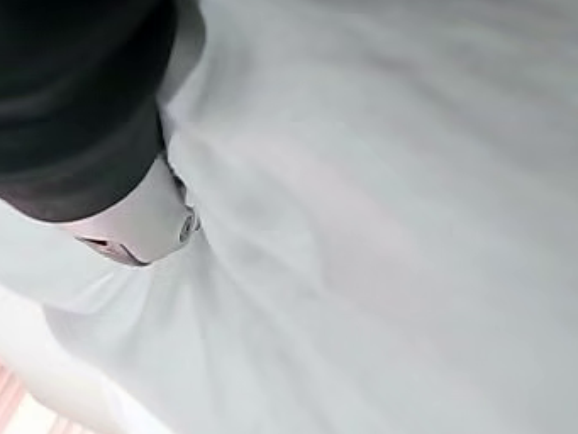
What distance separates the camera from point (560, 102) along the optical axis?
0.09m

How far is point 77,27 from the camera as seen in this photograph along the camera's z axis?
0.08 m

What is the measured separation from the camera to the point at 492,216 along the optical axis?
0.09 m

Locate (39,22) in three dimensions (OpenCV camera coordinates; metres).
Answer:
(-0.037, -0.029, 0.075)

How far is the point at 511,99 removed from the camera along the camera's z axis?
0.296 feet

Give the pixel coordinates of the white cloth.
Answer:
(473,238)

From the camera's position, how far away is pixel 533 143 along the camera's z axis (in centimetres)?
9.1

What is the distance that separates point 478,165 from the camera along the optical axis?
0.296ft

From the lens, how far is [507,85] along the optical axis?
9.0cm

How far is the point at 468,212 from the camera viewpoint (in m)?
0.09
